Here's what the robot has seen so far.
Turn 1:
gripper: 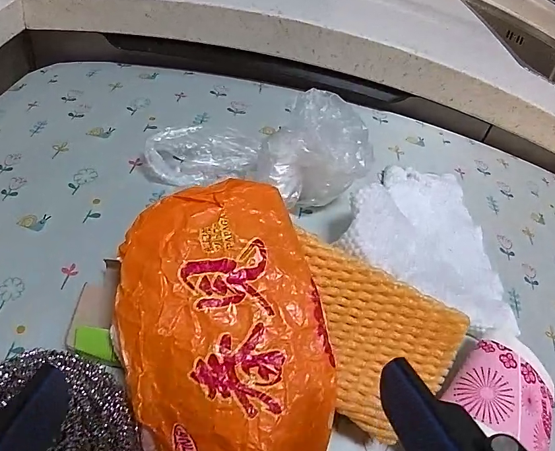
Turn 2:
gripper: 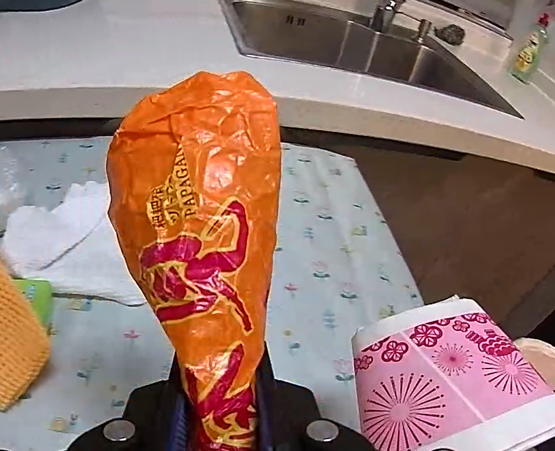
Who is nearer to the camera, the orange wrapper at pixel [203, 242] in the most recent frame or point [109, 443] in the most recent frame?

point [109, 443] in the most recent frame

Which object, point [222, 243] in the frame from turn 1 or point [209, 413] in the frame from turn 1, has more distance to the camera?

point [222, 243] in the frame from turn 1

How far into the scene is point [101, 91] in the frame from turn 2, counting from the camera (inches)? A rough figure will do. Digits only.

16

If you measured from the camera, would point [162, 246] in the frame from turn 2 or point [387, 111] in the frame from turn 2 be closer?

point [162, 246] in the frame from turn 2

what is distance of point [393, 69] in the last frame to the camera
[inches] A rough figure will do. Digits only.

37

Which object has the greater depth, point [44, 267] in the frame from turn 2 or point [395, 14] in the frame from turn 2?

point [395, 14] in the frame from turn 2

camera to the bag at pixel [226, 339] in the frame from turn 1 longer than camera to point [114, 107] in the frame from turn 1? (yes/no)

No

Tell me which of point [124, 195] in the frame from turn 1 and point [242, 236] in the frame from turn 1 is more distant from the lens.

point [124, 195] in the frame from turn 1

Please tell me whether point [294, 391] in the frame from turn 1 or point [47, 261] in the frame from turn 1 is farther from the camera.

point [47, 261] in the frame from turn 1

